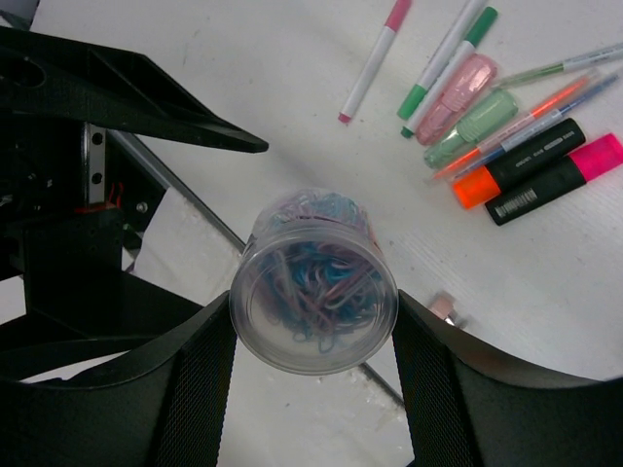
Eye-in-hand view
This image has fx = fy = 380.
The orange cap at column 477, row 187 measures 0.033 metres across.
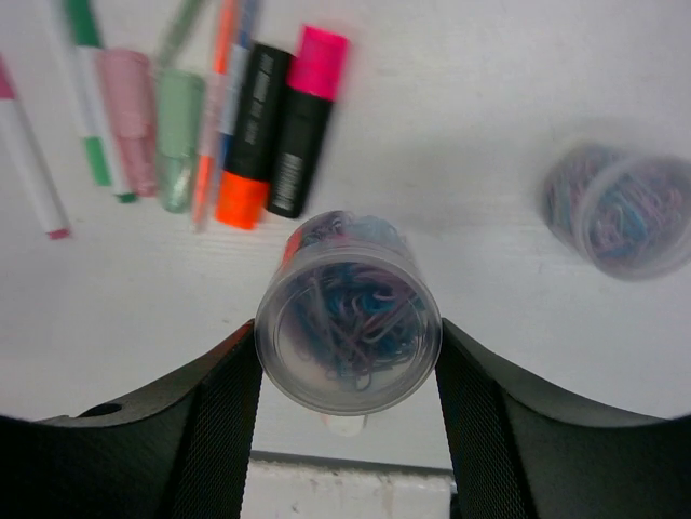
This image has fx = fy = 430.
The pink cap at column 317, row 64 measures 0.026 metres across.
